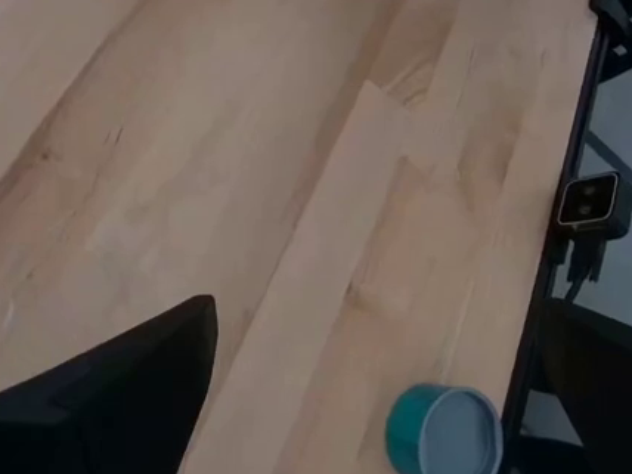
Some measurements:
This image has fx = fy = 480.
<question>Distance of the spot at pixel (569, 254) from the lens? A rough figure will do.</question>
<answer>As far as I can tell, the spot at pixel (569, 254) is 15 inches from the camera.</answer>
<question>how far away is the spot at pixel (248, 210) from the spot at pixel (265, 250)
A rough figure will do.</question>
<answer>The distance separating the spot at pixel (265, 250) and the spot at pixel (248, 210) is roughly 1 inch.</answer>
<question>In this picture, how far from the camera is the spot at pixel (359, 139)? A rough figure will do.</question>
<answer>The range from the camera to the spot at pixel (359, 139) is 12 inches.</answer>
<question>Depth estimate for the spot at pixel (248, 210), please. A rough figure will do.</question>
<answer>Seen from the camera, the spot at pixel (248, 210) lies at a depth of 11 inches.</answer>
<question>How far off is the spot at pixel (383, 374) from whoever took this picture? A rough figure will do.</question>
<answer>Looking through the camera, the spot at pixel (383, 374) is about 12 inches away.</answer>
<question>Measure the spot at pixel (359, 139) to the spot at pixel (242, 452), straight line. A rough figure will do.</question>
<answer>Measured point to point, the spot at pixel (359, 139) and the spot at pixel (242, 452) are 8 inches apart.</answer>
